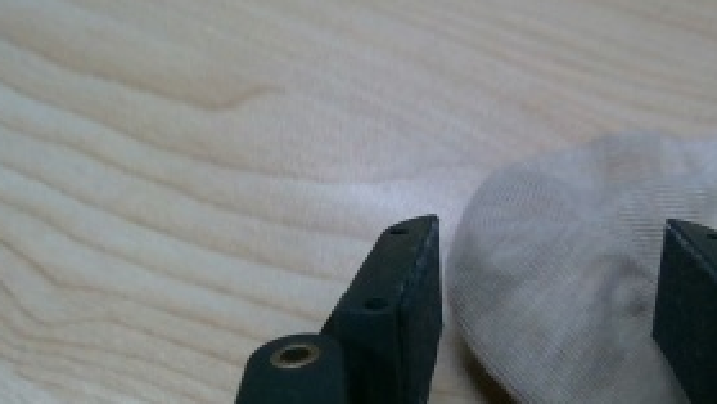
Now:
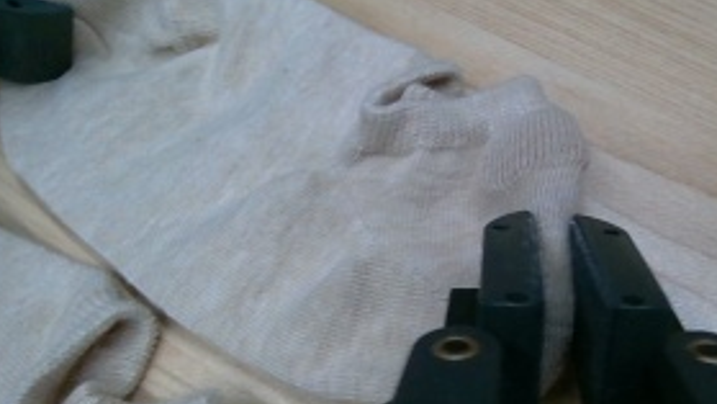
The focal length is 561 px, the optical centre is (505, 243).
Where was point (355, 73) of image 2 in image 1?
out of view
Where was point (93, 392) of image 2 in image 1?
out of view
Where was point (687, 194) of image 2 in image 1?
[186, 109]
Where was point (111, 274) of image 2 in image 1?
out of view
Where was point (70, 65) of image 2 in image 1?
out of view
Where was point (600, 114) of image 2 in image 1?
[124, 51]
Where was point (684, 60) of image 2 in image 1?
out of view
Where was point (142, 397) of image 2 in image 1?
out of view
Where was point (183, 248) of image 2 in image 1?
out of view
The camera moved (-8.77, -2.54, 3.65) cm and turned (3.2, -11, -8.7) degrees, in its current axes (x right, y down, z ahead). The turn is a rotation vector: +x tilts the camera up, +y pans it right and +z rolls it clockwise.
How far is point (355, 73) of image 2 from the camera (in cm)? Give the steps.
In image 1: out of view, so can't triangulate
Depth by eye ≈ 13.7 cm
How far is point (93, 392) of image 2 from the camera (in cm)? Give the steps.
In image 1: out of view, so can't triangulate
Depth by eye ≈ 9.2 cm
